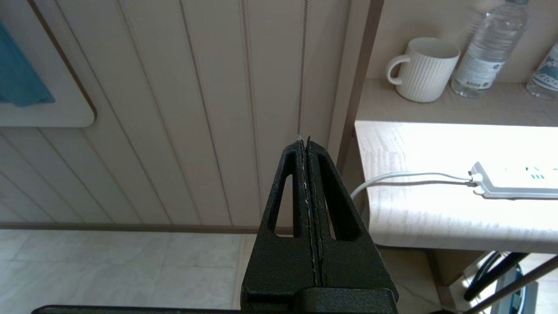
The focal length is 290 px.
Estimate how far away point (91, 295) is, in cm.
95.0
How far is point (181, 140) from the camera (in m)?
0.77
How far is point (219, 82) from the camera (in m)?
0.64
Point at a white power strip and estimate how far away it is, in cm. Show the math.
Position in the image: (520, 180)
Edges: (514, 163), (514, 198)
Apparent span = 198 - 163 = 35 px
Physical span ~ 5.0 cm
Depth = focal length * physical span / apparent span = 290 * 5.0 / 35 = 41.4 cm
